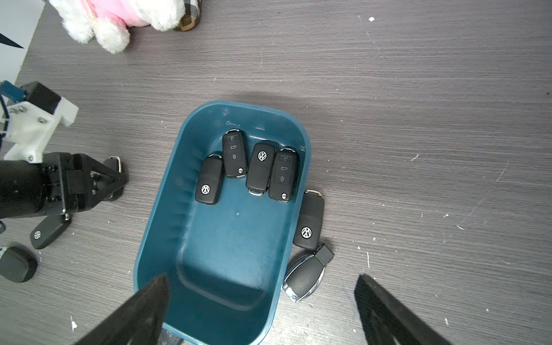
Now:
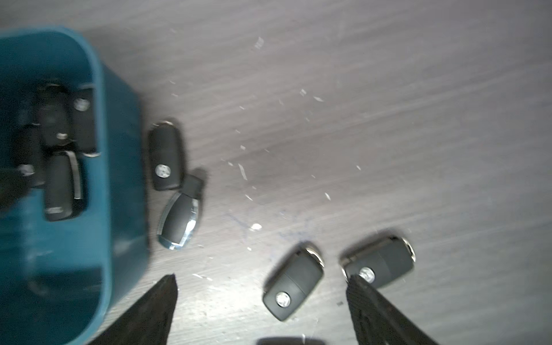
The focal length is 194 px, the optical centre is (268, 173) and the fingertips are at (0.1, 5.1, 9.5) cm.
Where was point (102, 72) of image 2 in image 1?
[309, 152]
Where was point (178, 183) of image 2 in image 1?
[314, 247]
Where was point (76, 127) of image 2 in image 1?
[252, 169]
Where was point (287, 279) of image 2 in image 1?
out of view
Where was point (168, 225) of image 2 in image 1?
[293, 275]
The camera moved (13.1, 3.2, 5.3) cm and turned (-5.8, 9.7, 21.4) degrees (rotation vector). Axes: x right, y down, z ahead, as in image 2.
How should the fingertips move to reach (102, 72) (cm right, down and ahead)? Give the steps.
Match in image 1: (309, 152)
Lens distortion: small
Without the rotation = (309, 152) rotated by (5.8, -9.7, -21.4) degrees = (263, 125)
Disparity in x = 263 − 102 = 161 px
Pixels from centre = 263 − 268 = -5 px
Depth = (focal length × move right − pixels from centre × move ahead) ÷ disparity = (194 × 13.1 − (-5) × 5.3) ÷ 161 = (2541.4 − (-26.5)) ÷ 161 = 2567.9 ÷ 161 = 15.9 cm
Right of the camera ≈ -13.7 cm
Down from the camera ≈ -7.9 cm
From the fingertips = (right, down, depth) − fingertips = (-13.7, -7.9, 15.9) − (0.1, 5.1, 9.5) = (-13.8, -13.0, 6.4) cm
Between the fingers? no
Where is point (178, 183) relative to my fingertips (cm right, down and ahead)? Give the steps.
Match in image 1: (314, 247)
Lens distortion: small
Without the rotation = (314, 247) rotated by (5.8, -9.7, -21.4) degrees = (299, 209)
Disparity in x = 299 − 178 = 121 px
Pixels from centre = 299 − 268 = 31 px
Depth = (focal length × move right − pixels from centre × move ahead) ÷ disparity = (194 × 13.1 − 31 × 5.3) ÷ 121 = (2541.4 − 164.3) ÷ 121 = 2377.1 ÷ 121 = 19.6 cm
Right of the camera = (x − centre x) × depth ÷ focal length = (178 − 268) × 19.6 ÷ 194 = -9.1 cm
Down from the camera = (y − centre y) × depth ÷ focal length = (183 − 173) × 19.6 ÷ 194 = 1.0 cm
From the fingertips = (right, down, depth) − fingertips = (-9.1, 1.0, 19.6) − (0.1, 5.1, 9.5) = (-9.2, -4.1, 10.1) cm
Between the fingers? no
